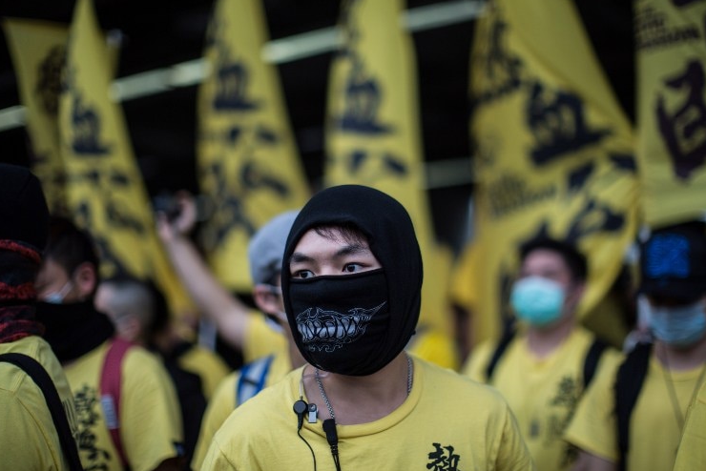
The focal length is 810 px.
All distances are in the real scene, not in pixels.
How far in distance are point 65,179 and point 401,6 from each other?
124 inches

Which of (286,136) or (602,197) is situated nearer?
(602,197)

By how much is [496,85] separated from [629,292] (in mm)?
1581

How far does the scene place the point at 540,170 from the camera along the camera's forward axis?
5015 millimetres

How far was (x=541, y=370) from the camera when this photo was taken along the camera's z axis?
165 inches

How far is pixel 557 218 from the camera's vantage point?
16.0ft

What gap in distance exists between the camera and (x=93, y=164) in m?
5.97

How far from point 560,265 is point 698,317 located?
138cm

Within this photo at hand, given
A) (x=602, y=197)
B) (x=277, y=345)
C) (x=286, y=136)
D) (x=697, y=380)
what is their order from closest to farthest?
(x=697, y=380)
(x=277, y=345)
(x=602, y=197)
(x=286, y=136)

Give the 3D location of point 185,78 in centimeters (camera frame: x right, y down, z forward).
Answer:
(-220, -206, 1073)

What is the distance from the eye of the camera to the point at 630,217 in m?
4.61

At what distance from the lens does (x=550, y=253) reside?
14.9ft

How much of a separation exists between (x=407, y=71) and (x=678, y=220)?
6.69ft

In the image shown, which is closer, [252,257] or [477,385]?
[477,385]

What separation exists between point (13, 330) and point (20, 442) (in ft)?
1.12

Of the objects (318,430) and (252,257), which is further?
(252,257)

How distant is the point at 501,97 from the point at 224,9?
217cm

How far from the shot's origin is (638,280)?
3583 mm

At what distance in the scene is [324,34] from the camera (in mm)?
9395

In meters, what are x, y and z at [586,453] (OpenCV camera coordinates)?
(0.96, 0.90, 3.34)

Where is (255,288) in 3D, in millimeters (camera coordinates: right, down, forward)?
(-377, 204, 3146)

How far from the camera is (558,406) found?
3.94m

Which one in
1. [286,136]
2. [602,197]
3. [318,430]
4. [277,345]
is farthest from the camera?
[286,136]
